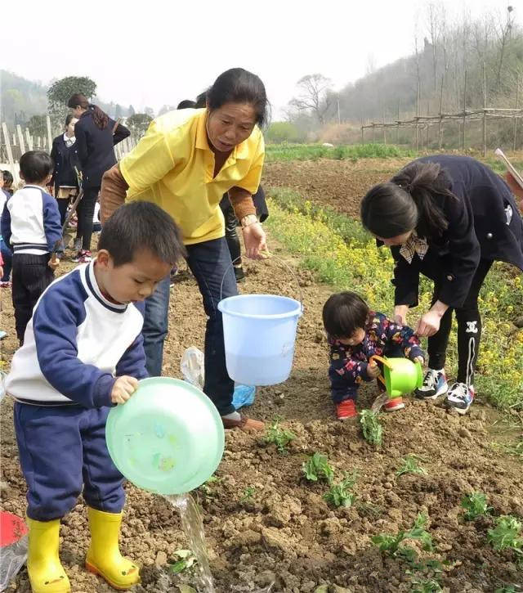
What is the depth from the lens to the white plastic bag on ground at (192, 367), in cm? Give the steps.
Opposite edges: (192, 345), (192, 385)
True size parallel to the image plane ≈ 21.8 cm
Size in the image = 385 − 345 = 40 px
Focal length ≈ 640 px
Depth = focal length × true size / size in the image = 640 × 21.8 / 40 = 348.8 cm
